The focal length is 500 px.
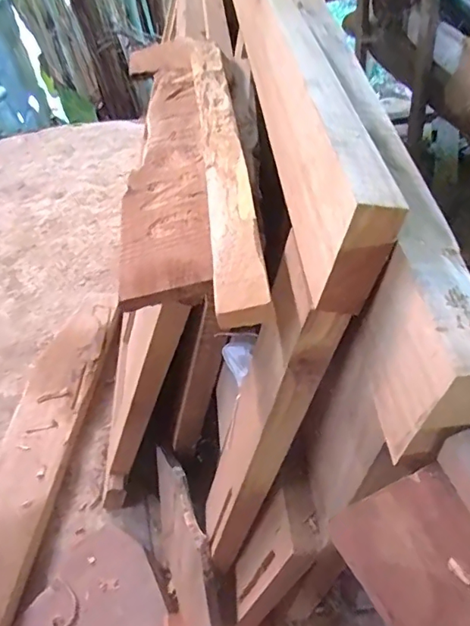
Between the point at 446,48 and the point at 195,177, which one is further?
the point at 446,48

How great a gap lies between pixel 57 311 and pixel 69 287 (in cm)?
10.0

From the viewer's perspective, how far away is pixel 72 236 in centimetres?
164.7

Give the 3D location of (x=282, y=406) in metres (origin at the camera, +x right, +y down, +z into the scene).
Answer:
(0.042, 0.082, 0.438)

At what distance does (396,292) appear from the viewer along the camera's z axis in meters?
0.31

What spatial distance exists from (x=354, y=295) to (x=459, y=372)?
4.14 inches

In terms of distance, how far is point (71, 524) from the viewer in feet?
3.34

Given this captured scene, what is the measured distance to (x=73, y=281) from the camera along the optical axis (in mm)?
1520

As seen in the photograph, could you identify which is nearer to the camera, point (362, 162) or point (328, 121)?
point (362, 162)

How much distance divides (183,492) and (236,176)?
51.9cm

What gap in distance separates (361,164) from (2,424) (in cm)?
113.8

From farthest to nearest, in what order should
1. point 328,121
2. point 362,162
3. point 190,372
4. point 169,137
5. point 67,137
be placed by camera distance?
point 67,137
point 190,372
point 169,137
point 328,121
point 362,162

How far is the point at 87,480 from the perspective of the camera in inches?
42.28

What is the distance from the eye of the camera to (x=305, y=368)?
0.40 metres

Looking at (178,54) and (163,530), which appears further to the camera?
(163,530)

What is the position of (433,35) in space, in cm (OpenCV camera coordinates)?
(57.0, -79.6, 142.6)

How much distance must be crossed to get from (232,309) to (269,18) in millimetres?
407

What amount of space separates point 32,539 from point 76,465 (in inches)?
6.40

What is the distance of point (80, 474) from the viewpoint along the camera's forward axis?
1.07 meters

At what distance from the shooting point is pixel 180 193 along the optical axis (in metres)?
0.53

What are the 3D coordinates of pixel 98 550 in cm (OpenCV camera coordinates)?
(-25.9, 45.3, 94.8)

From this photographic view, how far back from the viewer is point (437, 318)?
26.8cm

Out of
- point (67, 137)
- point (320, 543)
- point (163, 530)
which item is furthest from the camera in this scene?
point (67, 137)
